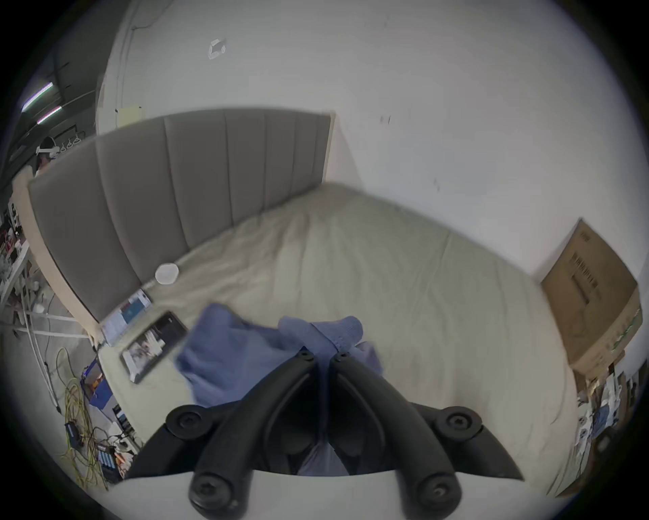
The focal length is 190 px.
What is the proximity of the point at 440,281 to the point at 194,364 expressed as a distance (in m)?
0.627

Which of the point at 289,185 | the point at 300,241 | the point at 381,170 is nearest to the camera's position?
the point at 300,241

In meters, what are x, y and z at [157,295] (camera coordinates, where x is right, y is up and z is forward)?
(-0.373, -0.077, 0.316)

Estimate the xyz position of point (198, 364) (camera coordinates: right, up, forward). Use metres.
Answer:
(-0.201, -0.164, 0.234)

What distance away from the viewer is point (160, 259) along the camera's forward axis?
0.358 m

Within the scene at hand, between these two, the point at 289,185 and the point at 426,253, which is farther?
the point at 289,185

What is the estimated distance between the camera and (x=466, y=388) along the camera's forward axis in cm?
26.7

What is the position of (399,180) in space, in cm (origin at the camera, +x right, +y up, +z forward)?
(37.6, 40.5, 87.5)

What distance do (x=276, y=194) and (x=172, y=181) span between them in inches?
16.02

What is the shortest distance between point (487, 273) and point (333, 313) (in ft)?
2.221

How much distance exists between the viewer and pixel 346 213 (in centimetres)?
72.4

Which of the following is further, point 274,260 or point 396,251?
point 396,251

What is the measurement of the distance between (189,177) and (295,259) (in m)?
0.338

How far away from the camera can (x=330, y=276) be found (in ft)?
1.500

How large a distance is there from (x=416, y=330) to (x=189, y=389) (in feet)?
1.464

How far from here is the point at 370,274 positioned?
19.12 inches

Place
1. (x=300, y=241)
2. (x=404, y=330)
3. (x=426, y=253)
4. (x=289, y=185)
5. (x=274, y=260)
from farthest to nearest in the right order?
(x=289, y=185) → (x=426, y=253) → (x=300, y=241) → (x=274, y=260) → (x=404, y=330)

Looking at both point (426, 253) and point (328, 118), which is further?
point (328, 118)

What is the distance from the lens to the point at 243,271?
424 millimetres

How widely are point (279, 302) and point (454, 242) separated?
0.766m

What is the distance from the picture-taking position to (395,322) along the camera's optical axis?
0.383 metres

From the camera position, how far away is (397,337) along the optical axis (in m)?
0.357

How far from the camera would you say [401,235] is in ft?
2.196
